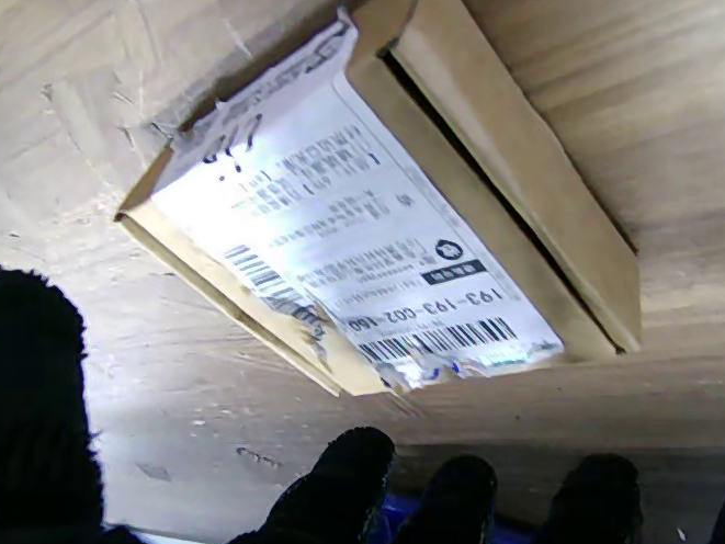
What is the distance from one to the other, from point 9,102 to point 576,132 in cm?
18.0

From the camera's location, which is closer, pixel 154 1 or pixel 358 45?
pixel 358 45

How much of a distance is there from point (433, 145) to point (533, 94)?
37 millimetres

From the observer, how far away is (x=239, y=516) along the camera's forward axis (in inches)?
22.75

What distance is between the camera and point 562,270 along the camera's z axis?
141mm

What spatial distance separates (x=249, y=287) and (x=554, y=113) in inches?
3.81

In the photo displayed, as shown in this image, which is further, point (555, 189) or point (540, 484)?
point (540, 484)

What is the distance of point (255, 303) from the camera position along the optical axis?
0.18 meters

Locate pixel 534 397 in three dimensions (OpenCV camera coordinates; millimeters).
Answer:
(72, 52, 246)

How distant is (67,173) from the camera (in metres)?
0.23

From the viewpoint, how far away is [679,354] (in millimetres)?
198

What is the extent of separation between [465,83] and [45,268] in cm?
24.1

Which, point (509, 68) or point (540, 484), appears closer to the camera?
point (509, 68)

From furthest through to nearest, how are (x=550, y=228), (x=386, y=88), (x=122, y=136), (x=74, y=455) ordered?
1. (x=122, y=136)
2. (x=550, y=228)
3. (x=386, y=88)
4. (x=74, y=455)

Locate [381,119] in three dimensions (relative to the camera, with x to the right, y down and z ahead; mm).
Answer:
(4, -30, 116)

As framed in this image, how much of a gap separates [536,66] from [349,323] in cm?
8.6

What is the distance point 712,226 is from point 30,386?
6.18 inches

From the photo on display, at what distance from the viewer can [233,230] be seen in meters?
0.16

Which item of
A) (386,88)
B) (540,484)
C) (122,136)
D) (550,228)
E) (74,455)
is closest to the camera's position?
(74,455)

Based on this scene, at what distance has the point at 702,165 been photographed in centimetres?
14.1

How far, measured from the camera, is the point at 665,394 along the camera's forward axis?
0.717ft

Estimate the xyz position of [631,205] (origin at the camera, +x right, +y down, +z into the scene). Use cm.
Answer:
(7.2, -1.8, 15.7)

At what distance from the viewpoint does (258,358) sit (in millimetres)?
300
